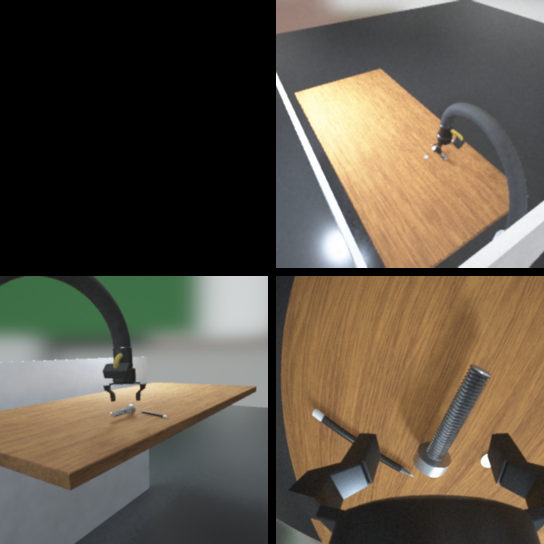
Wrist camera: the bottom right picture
Distance from the claw tips to the bolt is estimated at 3.0 centimetres.
From the end effector fingertips to the pen it is 9.5 centimetres.
